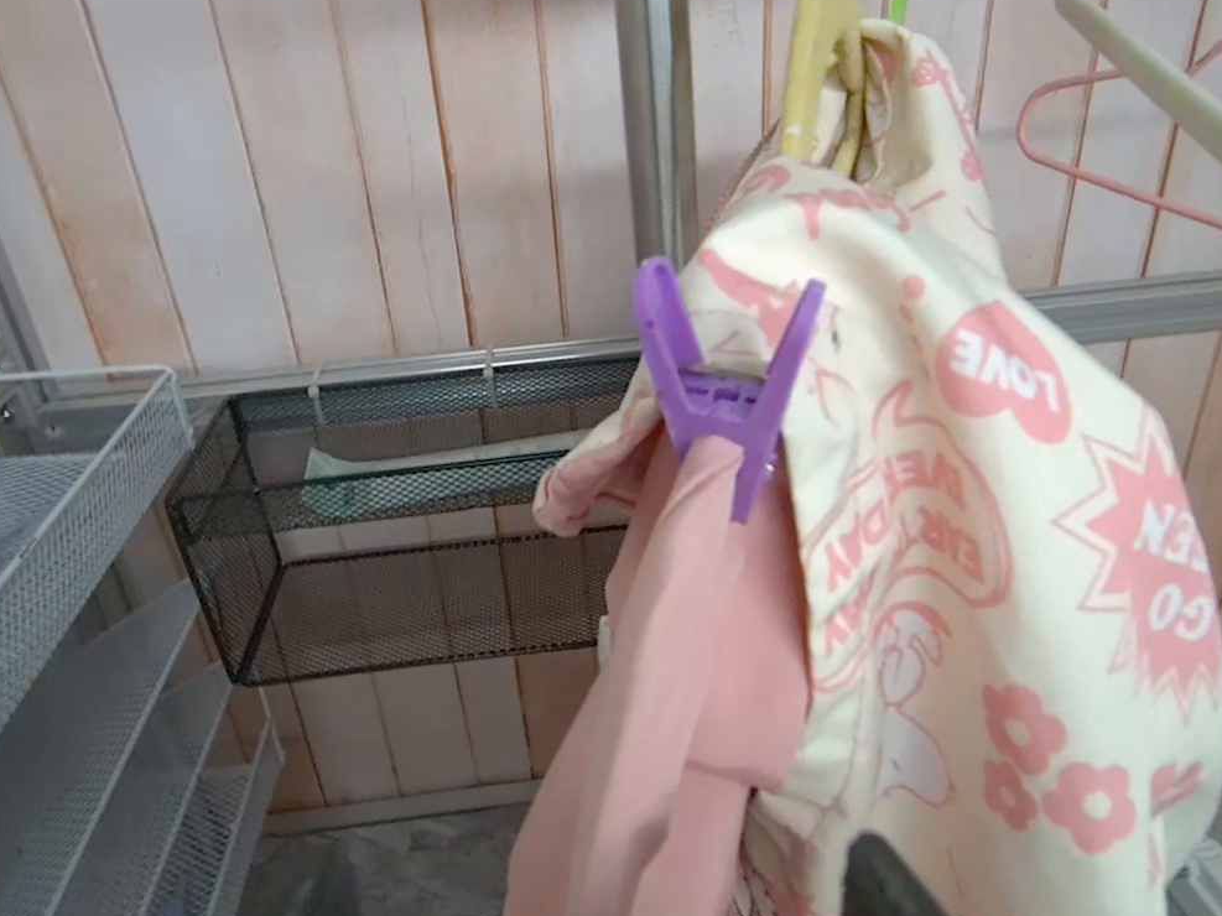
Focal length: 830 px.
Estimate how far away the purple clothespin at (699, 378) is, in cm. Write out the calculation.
Physical span ≈ 2.3 cm
Edges: (644, 362), (788, 404)
Span in pixels = √((788 - 644)² + (404 - 362)²) = 150 px
Depth = focal length × physical span / span in pixels = 830 × 2.3 / 150 = 12.7 cm
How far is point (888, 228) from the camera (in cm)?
15.3
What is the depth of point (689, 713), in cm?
12.1
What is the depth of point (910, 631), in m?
0.170
